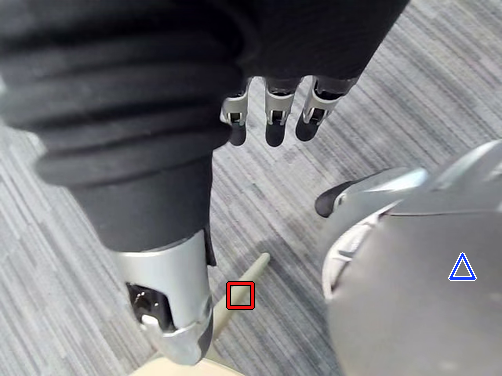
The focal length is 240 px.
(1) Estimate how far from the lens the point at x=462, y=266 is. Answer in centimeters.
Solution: 8
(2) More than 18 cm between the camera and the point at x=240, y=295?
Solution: Yes.
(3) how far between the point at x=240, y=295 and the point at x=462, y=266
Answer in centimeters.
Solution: 38
